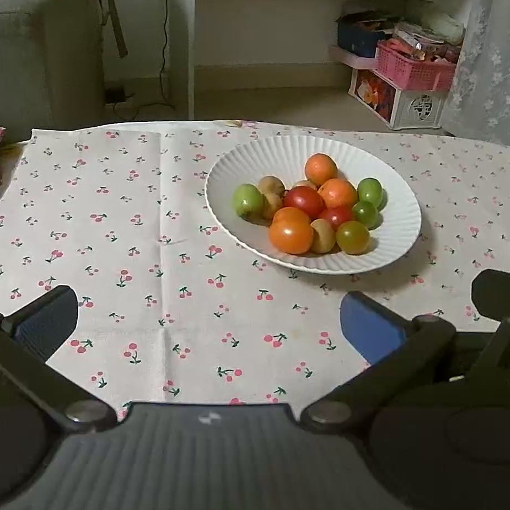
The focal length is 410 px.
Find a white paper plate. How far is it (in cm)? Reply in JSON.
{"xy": [281, 157], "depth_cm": 45.2}
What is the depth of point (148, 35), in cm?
126.5
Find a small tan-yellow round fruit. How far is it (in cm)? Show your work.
Location: (324, 234)
Endpoints: (323, 219), (323, 253)
Size in the image = 253 - 219 = 34 px
Real size ≈ 3.0 cm
Depth = focal length * real size / size in the image = 410 * 3.0 / 34 = 36.2 cm
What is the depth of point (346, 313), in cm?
13.1
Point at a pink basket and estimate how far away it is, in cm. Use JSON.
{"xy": [407, 73], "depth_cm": 115.8}
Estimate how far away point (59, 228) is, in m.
0.398
